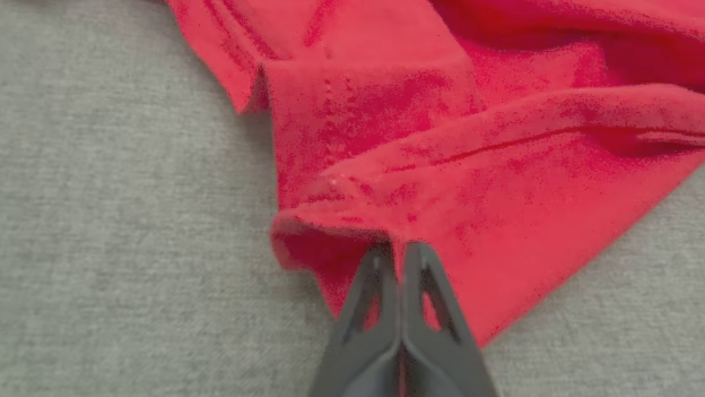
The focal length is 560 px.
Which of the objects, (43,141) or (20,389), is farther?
(43,141)

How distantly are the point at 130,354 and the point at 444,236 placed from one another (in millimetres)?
74

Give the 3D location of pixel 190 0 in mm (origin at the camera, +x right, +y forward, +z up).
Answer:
(-50, 183, 62)

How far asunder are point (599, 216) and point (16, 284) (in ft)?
0.483

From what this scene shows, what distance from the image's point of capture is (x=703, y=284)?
0.151 m

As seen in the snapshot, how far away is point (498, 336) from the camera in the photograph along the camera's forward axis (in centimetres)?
13.1

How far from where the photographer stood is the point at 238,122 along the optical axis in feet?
0.544

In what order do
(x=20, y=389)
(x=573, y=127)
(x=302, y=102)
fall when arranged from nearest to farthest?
1. (x=20, y=389)
2. (x=302, y=102)
3. (x=573, y=127)

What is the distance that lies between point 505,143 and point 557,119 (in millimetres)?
20

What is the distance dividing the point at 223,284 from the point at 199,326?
0.011 m

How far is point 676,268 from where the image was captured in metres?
0.153

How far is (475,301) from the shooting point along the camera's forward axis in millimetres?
129

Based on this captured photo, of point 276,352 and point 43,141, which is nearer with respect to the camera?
point 276,352

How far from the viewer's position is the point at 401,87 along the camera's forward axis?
146mm

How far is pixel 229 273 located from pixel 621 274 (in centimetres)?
10.5

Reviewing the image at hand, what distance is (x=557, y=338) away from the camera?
13.3 centimetres

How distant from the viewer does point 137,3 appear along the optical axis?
0.200m

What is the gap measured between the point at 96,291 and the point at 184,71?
79 millimetres

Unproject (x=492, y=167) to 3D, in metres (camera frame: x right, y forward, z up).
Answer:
(0.039, 0.150, 0.009)

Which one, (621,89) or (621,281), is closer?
(621,281)

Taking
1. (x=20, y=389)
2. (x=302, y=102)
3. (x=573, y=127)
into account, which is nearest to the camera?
(x=20, y=389)

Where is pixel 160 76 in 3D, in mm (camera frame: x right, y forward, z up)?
(-56, 175, 37)

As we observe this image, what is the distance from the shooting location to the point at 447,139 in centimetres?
14.5
